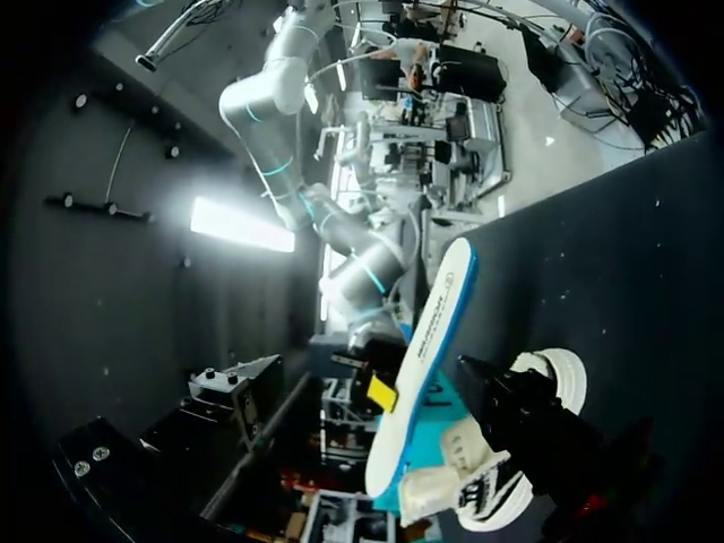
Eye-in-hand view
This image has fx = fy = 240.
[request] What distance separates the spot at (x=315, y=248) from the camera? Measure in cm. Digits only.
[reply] 556.9
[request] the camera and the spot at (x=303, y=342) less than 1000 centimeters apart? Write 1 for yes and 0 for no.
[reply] 1
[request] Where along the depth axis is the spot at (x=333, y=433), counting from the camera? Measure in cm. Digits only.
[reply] 377.4
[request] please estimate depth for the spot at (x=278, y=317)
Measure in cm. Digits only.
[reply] 482.6
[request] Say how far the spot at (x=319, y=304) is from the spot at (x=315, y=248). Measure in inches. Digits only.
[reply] 53.6
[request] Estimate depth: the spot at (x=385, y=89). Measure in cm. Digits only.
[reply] 167.1
